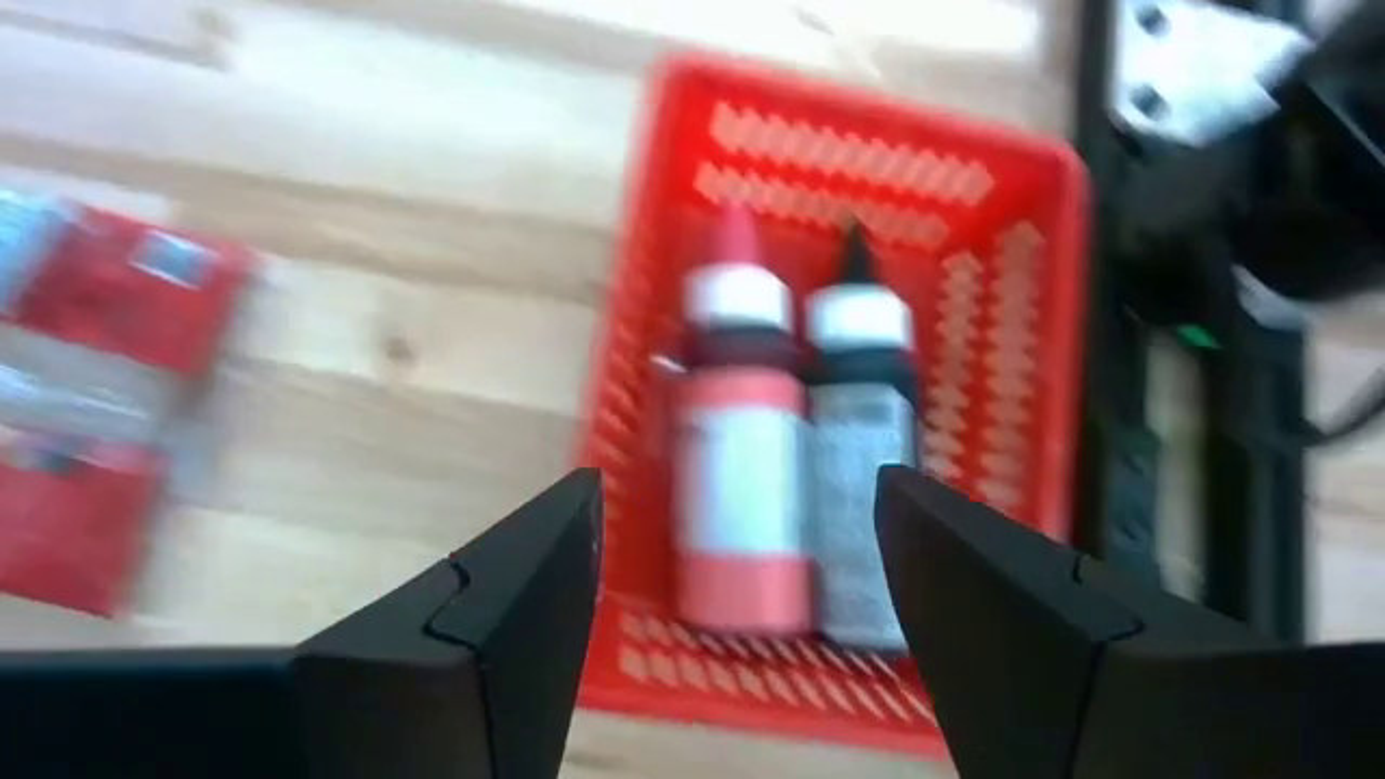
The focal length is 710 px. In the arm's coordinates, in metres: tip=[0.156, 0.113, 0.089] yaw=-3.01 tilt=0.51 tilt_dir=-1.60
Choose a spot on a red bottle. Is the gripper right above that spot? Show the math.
Red bottle: at (734, 442)
Going straight down, the gripper lands at: (708, 497)
Offset right in the image ≈ 0.007 m
Offset up in the image ≈ 0.014 m
Image right, in the arm's axes = (cos(yaw), sin(yaw)) = (cos(-3.01), sin(-3.01)) = (-0.991, -0.131)
Image up, in the arm's axes = (-sin(yaw), cos(yaw)) = (0.131, -0.991)
Move = offset right × image right + offset up × image up = 0.007 × (-0.991, -0.131) + 0.014 × (0.131, -0.991) = (-0.005, -0.015) m
New position = tip + move = (0.156, 0.113) + (-0.005, -0.015) = (0.151, 0.098) m
Distance to move = √((-0.005)² + (-0.015)²) = 0.016 m
Lined up (within 0.02 m)? 0.016 < 0.02, so yes
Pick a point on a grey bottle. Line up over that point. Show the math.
Grey bottle: at (860, 442)
Going straight down, the gripper lands at: (708, 497)
Offset right in the image ≈ 0.041 m
Offset up in the image ≈ 0.015 m
Image right, in the arm's axes = (cos(yaw), sin(yaw)) = (cos(-3.01), sin(-3.01)) = (-0.991, -0.131)
Image up, in the arm's axes = (-sin(yaw), cos(yaw)) = (0.131, -0.991)
Move = offset right × image right + offset up × image up = 0.041 × (-0.991, -0.131) + 0.015 × (0.131, -0.991) = (-0.039, -0.020) m
New position = tip + move = (0.156, 0.113) + (-0.039, -0.020) = (0.117, 0.093) m
Distance to move = √((-0.039)² + (-0.020)²) = 0.044 m
Lined up before moving (within 0.02 m)? 0.044 ≥ 0.02, so no
